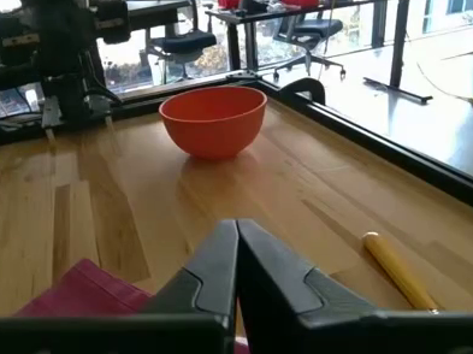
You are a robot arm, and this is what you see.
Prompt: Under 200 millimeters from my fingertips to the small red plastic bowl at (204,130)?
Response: no

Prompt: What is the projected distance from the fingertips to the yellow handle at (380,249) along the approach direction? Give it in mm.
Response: 199

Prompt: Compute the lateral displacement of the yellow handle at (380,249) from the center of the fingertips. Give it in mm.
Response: 147 to the right

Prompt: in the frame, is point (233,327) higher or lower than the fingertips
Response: lower

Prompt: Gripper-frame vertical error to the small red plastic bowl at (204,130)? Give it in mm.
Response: 74 down

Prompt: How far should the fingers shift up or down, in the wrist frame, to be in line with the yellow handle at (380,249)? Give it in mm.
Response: 132 down

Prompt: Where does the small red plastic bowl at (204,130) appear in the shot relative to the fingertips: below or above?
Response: above

